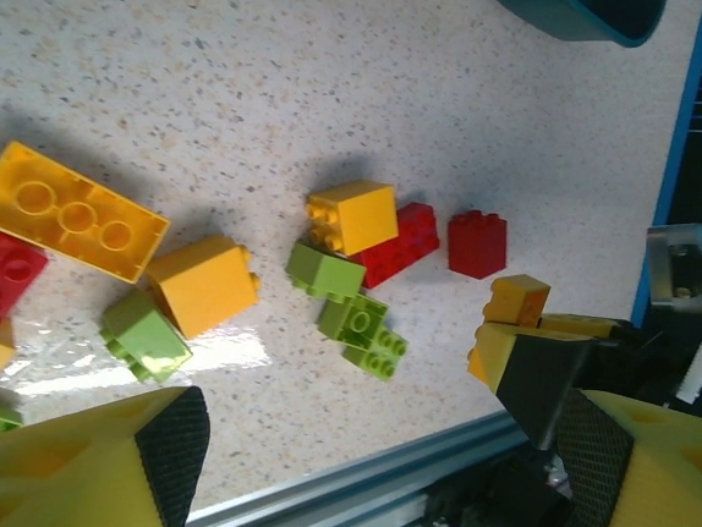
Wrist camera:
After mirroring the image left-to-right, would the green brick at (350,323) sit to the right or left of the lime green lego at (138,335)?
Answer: Left.
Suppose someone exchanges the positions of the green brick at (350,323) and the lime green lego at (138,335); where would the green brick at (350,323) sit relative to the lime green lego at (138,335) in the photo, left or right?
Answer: Left.
